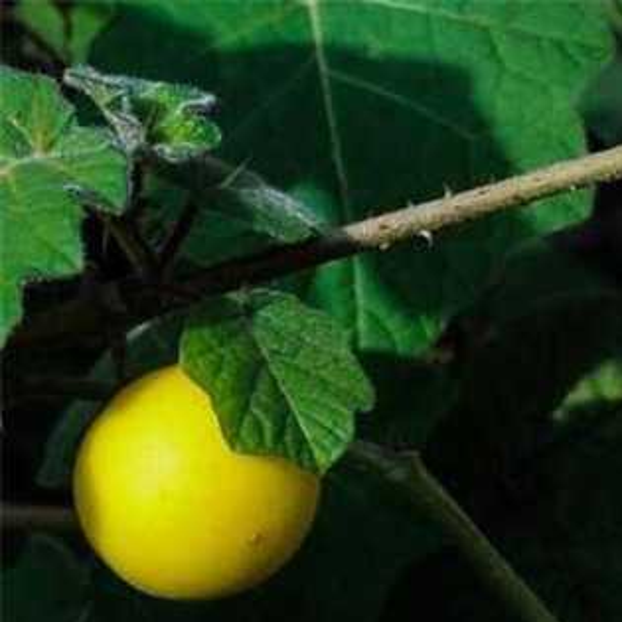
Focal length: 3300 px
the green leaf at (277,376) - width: 1.9 cm
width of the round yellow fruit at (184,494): 2.8 cm
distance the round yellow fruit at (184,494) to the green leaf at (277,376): 1.8 cm
